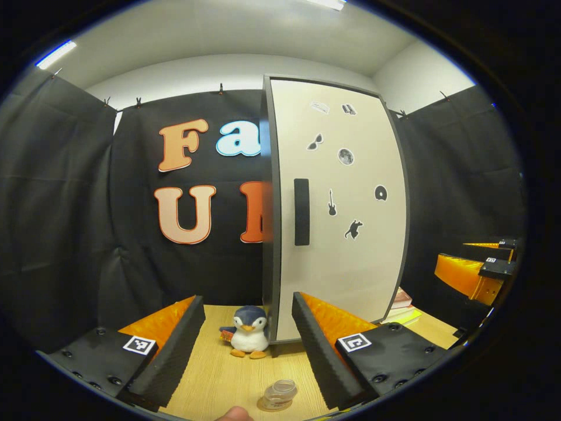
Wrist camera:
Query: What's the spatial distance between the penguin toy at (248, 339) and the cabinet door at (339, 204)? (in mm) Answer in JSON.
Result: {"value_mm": 504}
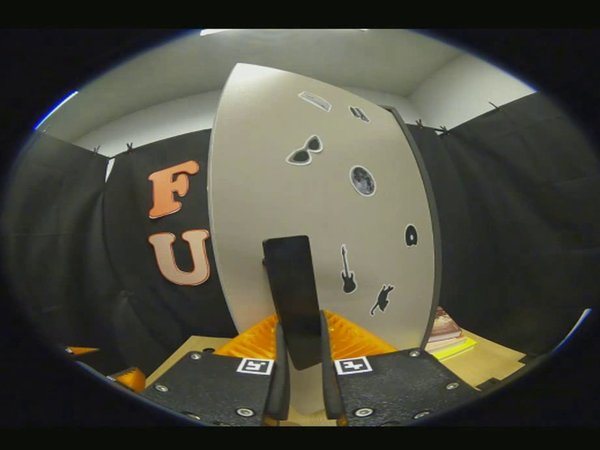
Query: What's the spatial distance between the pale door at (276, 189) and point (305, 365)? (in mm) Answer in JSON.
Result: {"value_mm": 159}
